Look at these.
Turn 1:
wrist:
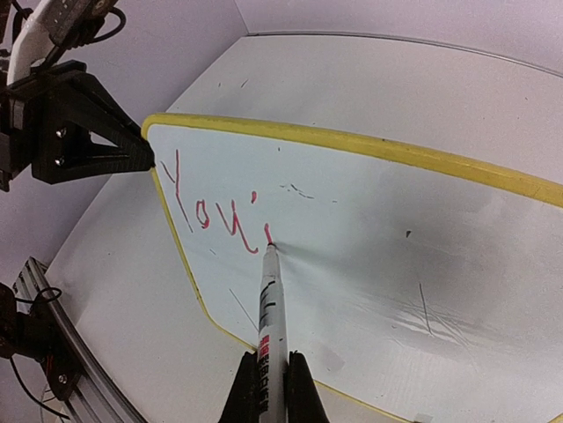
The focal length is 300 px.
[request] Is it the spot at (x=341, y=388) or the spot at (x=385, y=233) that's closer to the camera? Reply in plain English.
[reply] The spot at (x=341, y=388) and the spot at (x=385, y=233) differ in depth, and the closer of them is the spot at (x=385, y=233).
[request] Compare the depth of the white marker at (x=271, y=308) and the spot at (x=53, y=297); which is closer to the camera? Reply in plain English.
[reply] Weighing the white marker at (x=271, y=308) against the spot at (x=53, y=297) for camera distance, the nearer is the white marker at (x=271, y=308).
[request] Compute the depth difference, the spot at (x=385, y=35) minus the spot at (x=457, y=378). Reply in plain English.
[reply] Depth-wise, the spot at (x=385, y=35) exceeds the spot at (x=457, y=378) by 38 centimetres.
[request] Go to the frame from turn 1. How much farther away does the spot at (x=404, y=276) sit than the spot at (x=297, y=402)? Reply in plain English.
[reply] Relative to the spot at (x=297, y=402), the spot at (x=404, y=276) is further back by 5 centimetres.
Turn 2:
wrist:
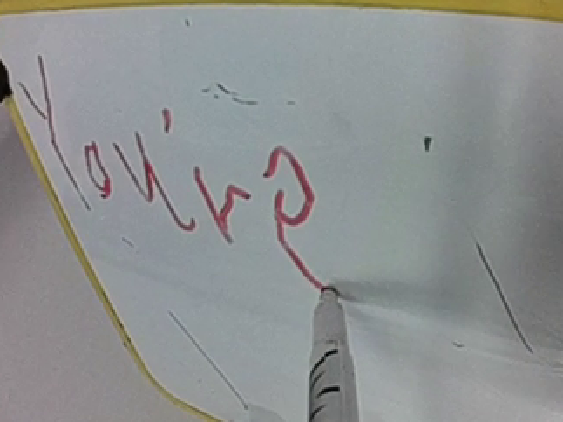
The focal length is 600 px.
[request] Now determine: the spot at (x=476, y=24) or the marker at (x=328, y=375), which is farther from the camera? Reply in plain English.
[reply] Of the spot at (x=476, y=24) and the marker at (x=328, y=375), the one farther from the camera is the marker at (x=328, y=375).
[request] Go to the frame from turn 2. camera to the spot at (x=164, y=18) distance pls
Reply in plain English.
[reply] By my estimate, the spot at (x=164, y=18) is 14 centimetres from the camera.
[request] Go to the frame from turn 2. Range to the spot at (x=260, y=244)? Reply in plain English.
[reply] The camera sees the spot at (x=260, y=244) at a depth of 17 centimetres.
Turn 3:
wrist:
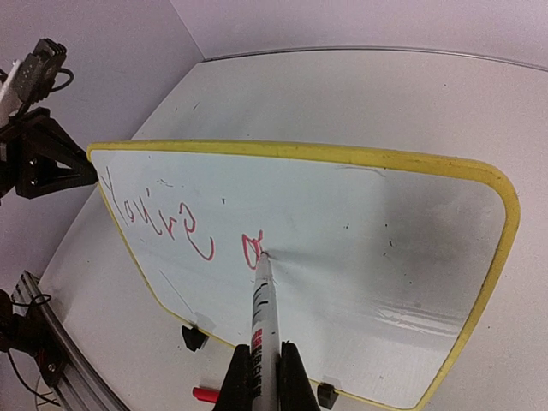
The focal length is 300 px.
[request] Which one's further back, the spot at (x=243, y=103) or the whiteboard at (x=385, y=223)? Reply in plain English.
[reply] Between the spot at (x=243, y=103) and the whiteboard at (x=385, y=223), the greater distance from the camera belongs to the spot at (x=243, y=103).
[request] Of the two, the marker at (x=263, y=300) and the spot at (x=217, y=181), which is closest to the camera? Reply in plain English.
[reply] In the depth comparison of the marker at (x=263, y=300) and the spot at (x=217, y=181), the closer one is the marker at (x=263, y=300).
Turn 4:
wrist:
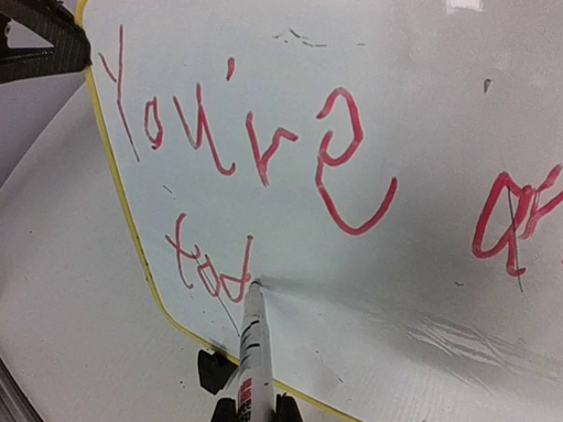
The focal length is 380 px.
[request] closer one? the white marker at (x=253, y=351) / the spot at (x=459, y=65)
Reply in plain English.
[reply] Of the white marker at (x=253, y=351) and the spot at (x=459, y=65), the camera is closer to the spot at (x=459, y=65).
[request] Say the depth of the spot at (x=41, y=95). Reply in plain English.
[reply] The spot at (x=41, y=95) is at a depth of 48 centimetres.
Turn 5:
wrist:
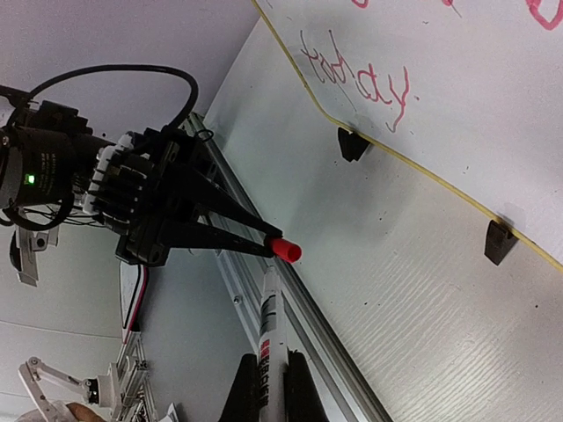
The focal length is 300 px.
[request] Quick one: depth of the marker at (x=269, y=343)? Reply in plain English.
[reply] The marker at (x=269, y=343) appears at a camera distance of 10 centimetres.
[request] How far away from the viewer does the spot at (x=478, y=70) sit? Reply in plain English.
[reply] The camera's distance to the spot at (x=478, y=70) comes out to 9 centimetres.
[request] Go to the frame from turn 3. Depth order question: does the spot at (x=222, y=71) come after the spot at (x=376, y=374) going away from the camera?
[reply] Yes
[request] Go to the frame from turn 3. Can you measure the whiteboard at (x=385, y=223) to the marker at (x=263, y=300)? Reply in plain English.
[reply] The distance of the whiteboard at (x=385, y=223) from the marker at (x=263, y=300) is about 6 centimetres.
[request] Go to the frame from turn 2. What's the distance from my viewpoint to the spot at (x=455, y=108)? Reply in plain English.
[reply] The spot at (x=455, y=108) lies at roughly 11 centimetres from the camera.
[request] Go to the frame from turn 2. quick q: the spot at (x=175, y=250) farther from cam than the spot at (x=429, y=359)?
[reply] Yes
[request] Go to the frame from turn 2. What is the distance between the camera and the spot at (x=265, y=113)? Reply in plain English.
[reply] The spot at (x=265, y=113) is at a depth of 14 centimetres.
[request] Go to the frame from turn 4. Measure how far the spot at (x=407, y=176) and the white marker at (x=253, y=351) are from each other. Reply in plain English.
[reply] A straight line from the spot at (x=407, y=176) to the white marker at (x=253, y=351) would be 7 centimetres long.
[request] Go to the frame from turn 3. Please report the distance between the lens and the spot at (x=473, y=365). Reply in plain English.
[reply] From the lens, the spot at (x=473, y=365) is about 19 centimetres away.
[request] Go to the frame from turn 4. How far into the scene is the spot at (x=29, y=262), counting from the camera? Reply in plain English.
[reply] Seen from the camera, the spot at (x=29, y=262) lies at a depth of 35 centimetres.
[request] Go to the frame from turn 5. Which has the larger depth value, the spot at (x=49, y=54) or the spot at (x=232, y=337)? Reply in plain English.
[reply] Checking the spot at (x=49, y=54) against the spot at (x=232, y=337), the farther from the camera turns out to be the spot at (x=49, y=54).
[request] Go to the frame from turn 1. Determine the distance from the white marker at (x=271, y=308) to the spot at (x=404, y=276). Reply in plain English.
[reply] The real-world distance between the white marker at (x=271, y=308) and the spot at (x=404, y=276) is approximately 6 centimetres.
